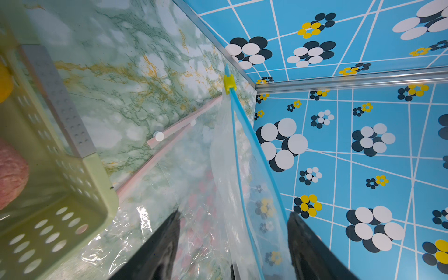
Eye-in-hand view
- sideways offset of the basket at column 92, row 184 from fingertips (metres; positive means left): +0.13
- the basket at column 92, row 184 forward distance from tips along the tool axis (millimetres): 45
